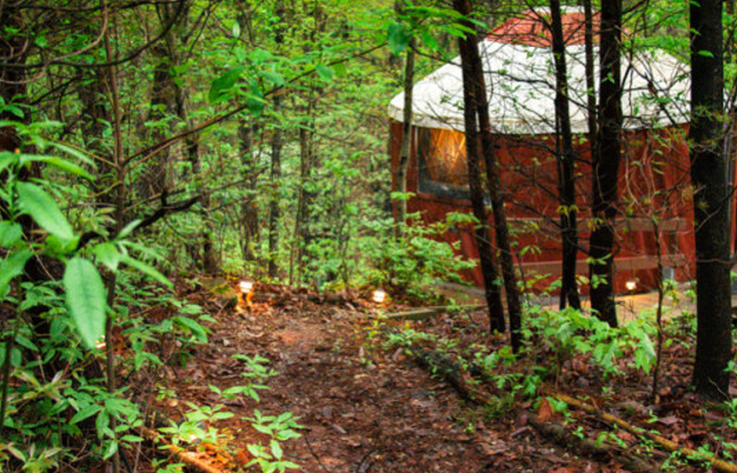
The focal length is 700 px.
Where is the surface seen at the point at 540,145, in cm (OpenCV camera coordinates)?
(139, -74, 553)

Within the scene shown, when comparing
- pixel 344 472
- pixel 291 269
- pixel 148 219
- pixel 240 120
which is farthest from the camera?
pixel 291 269

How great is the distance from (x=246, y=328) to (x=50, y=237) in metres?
4.85

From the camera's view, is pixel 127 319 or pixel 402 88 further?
pixel 402 88

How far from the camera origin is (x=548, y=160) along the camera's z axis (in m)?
7.85

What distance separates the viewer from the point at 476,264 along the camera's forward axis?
878 cm

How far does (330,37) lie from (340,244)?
6.50 m

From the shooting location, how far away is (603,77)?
16.5ft

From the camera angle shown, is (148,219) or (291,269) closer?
(148,219)

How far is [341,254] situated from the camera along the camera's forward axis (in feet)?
28.9

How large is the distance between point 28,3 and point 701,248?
158 inches

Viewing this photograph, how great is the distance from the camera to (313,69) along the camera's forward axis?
88.8 inches

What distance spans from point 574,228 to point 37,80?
3.91 metres

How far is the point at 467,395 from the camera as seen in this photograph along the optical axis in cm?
482

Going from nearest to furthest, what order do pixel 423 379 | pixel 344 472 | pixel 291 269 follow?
pixel 344 472 → pixel 423 379 → pixel 291 269

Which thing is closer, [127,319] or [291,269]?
[127,319]

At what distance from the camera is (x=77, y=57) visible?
2.92 m

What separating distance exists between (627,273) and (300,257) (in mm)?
4615

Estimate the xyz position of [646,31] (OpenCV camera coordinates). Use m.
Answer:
(2.19, -1.62, 5.32)

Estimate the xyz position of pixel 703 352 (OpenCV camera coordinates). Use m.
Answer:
(2.22, 0.76, 4.51)

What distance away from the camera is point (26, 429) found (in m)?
2.36

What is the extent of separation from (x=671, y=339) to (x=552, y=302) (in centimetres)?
257

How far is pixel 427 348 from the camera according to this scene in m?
5.79
